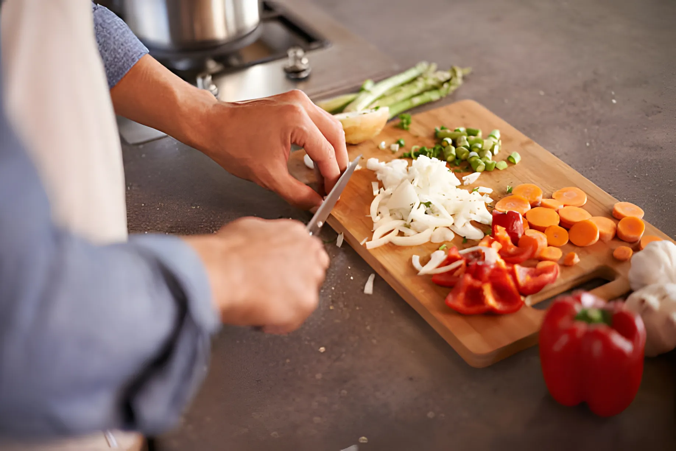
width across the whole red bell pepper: 0.08 m
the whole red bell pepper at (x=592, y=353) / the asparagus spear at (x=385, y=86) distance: 0.49 m
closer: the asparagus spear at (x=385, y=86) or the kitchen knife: the kitchen knife
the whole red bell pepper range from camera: 0.70 m
